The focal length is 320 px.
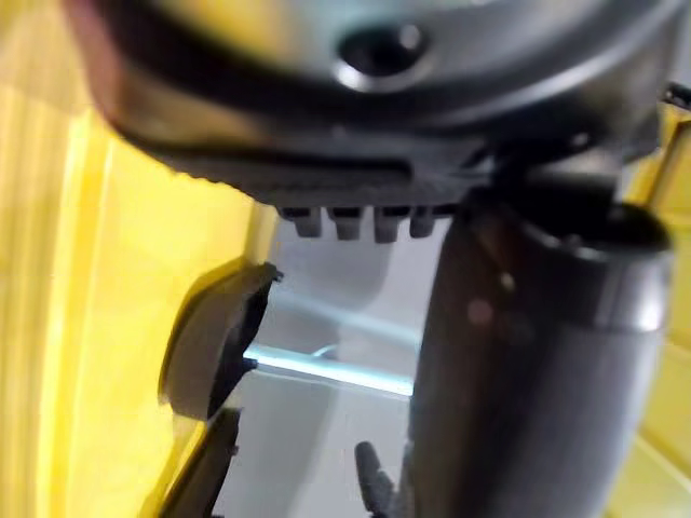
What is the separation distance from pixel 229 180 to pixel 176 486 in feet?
1.562

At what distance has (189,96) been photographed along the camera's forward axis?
4.4cm

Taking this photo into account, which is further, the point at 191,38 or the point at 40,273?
the point at 40,273

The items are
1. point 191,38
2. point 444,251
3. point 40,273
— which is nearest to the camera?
point 191,38

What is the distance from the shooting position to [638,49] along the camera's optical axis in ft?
0.131

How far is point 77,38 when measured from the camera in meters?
0.043

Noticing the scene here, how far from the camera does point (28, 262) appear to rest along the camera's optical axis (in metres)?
0.128

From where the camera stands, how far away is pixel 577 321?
0.042m

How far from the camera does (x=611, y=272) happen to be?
4.1 centimetres

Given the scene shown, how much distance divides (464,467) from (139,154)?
0.654 feet

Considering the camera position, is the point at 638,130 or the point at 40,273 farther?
the point at 40,273

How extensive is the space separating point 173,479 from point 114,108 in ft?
1.530

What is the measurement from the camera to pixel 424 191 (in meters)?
0.064

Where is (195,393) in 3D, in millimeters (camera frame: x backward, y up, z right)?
(-288, -104, -146)

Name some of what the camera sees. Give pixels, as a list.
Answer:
- housing [211, 342]

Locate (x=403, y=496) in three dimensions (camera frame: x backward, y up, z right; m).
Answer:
(-0.081, -0.055, 0.011)

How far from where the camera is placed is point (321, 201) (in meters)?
0.077

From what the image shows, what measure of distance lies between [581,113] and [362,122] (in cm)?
3.1
